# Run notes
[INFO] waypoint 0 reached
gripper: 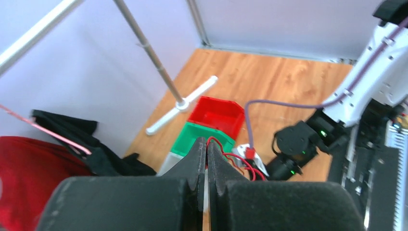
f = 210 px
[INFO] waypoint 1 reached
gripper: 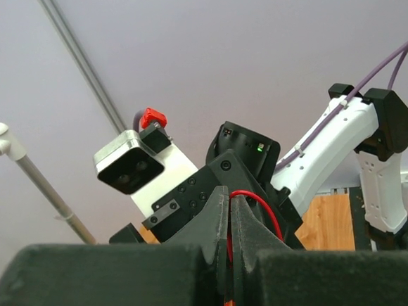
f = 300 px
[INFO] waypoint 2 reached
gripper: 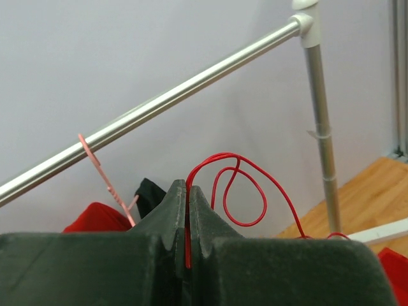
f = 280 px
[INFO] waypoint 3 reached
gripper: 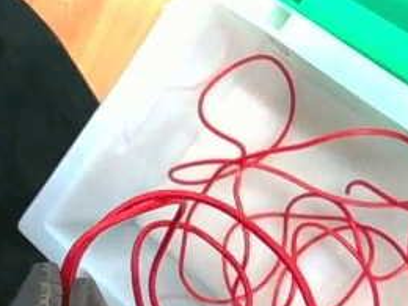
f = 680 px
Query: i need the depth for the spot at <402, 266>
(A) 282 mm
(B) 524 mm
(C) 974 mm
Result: A
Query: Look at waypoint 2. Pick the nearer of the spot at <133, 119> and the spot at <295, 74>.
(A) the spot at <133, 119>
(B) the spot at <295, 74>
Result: A
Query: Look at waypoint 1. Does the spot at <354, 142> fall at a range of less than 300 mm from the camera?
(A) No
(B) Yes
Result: A
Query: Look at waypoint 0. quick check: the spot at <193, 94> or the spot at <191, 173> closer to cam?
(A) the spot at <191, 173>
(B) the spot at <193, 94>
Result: A
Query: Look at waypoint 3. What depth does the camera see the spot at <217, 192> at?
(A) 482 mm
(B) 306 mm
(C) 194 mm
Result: B
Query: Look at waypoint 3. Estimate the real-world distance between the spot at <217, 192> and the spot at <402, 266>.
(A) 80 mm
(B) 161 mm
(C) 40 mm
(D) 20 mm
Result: A
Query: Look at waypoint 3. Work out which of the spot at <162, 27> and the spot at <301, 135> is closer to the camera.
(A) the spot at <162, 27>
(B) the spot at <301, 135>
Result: A
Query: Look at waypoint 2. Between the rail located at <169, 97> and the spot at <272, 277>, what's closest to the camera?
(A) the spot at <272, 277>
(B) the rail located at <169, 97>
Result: A
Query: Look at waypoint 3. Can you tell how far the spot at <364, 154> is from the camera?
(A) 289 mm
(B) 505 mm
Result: A
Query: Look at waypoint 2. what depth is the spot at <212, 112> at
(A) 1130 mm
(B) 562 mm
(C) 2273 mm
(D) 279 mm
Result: B
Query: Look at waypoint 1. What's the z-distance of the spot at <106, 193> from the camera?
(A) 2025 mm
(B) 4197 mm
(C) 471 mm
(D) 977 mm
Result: D
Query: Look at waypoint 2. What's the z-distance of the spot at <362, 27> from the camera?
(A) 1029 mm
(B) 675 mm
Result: B
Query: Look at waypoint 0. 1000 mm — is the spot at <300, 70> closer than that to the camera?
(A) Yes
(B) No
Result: A
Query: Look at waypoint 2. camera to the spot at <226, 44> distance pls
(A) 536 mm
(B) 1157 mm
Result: A
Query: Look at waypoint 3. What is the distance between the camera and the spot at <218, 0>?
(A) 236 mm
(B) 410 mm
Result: A
